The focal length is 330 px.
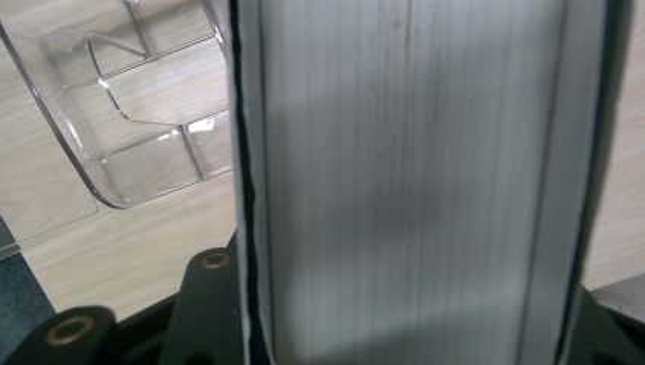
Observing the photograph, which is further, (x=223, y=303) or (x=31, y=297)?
(x=31, y=297)

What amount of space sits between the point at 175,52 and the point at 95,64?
0.201 ft

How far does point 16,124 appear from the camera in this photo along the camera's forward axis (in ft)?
0.839

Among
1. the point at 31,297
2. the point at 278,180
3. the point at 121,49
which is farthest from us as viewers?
the point at 31,297

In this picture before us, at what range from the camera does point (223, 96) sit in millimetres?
258

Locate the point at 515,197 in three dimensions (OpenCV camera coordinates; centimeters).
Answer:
(3.2, 0.3, 5.4)

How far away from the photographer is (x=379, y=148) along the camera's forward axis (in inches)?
2.09

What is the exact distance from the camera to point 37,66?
0.820ft

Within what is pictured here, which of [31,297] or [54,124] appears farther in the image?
[31,297]

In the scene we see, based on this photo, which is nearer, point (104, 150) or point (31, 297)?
point (104, 150)

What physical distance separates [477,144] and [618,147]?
313 millimetres

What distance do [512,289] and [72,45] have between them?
0.317 m

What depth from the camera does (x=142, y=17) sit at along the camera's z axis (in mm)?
246

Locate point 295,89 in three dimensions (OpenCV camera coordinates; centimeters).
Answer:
(-0.4, -1.4, 5.2)

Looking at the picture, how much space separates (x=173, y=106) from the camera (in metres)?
0.258

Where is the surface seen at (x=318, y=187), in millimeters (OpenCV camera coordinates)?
(-1, 1, 54)

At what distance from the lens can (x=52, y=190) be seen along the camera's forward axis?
265 millimetres

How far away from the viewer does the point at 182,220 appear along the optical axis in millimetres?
274

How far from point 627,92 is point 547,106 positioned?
30.6 cm

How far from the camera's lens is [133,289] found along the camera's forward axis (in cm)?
28.3

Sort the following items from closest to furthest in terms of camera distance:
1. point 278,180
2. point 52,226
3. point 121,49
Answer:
1. point 278,180
2. point 121,49
3. point 52,226

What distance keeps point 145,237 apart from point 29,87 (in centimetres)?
14.3
